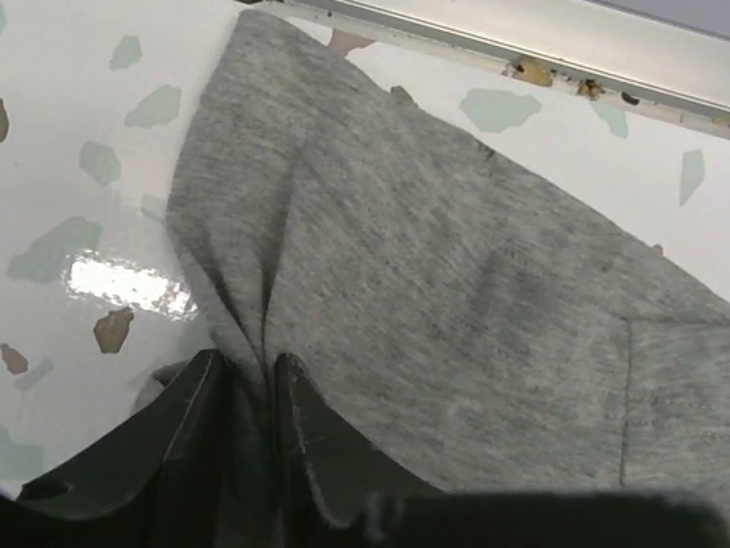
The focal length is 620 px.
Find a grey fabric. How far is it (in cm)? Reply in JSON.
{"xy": [510, 344], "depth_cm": 15.0}
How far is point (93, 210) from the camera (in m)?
0.154
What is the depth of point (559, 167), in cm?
16.0
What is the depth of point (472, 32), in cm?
16.9
